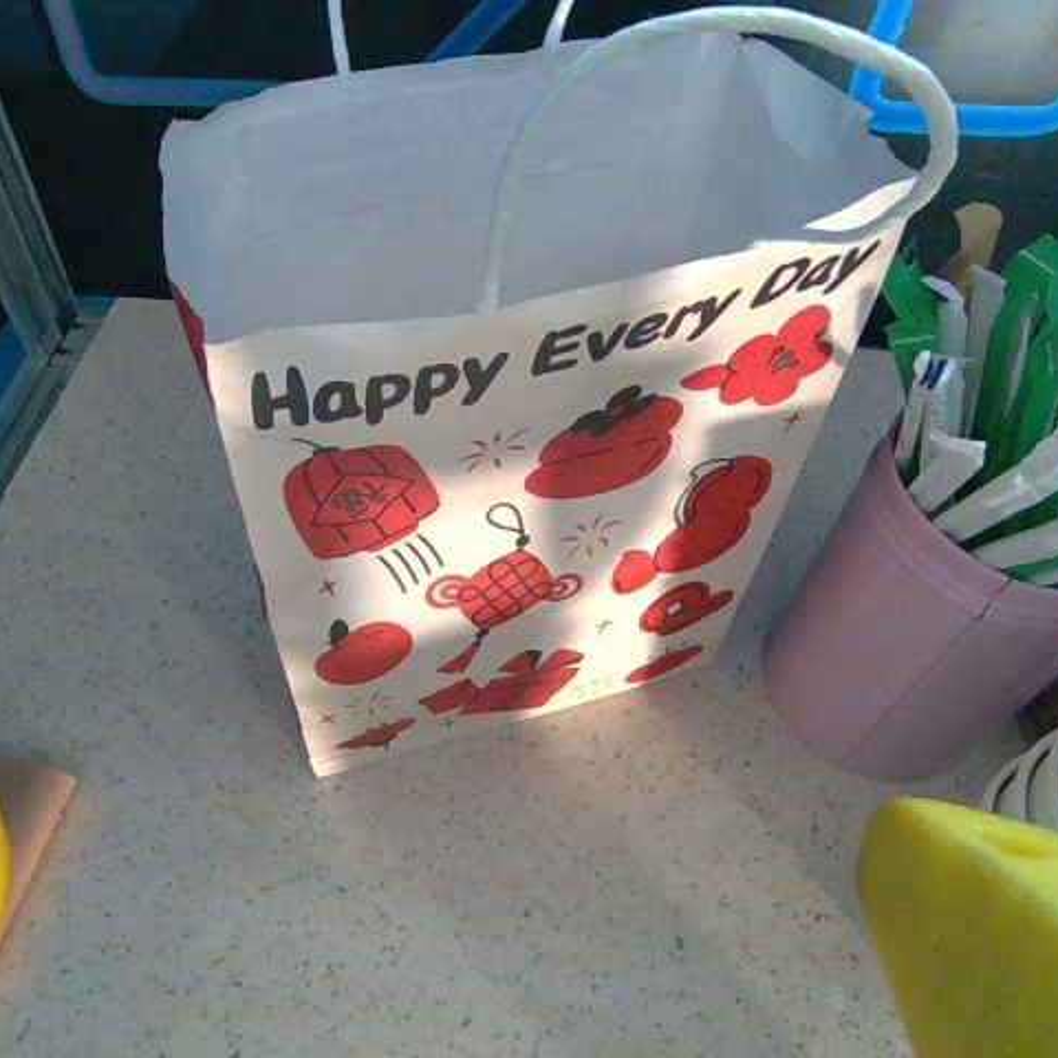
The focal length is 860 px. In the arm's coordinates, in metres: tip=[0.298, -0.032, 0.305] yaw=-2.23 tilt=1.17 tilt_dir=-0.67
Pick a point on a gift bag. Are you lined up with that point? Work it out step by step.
Gift bag: pixel (523, 314)
Going straight down, the gripper lands: below the image
Offset right in the image ≈ 0.023 m
Offset up in the image ≈ 0.143 m
Image right, in the arm's axes = (cos(yaw), sin(yaw)) = (cos(-2.23), sin(-2.23)) = (-0.612, -0.790)
Image up, in the arm's axes = (-sin(yaw), cos(yaw)) = (0.790, -0.612)
Move = offset right × image right + offset up × image up = 0.023 × (-0.612, -0.790) + 0.143 × (0.790, -0.612) = (0.099, -0.106) m
New position = tip + move = (0.298, -0.032) + (0.099, -0.106) = (0.397, -0.138) m
Length of the move = √(0.099² + (-0.106)²) = 0.145 m
Lined up (within 0.02 m)? 0.145 ≥ 0.02, so no
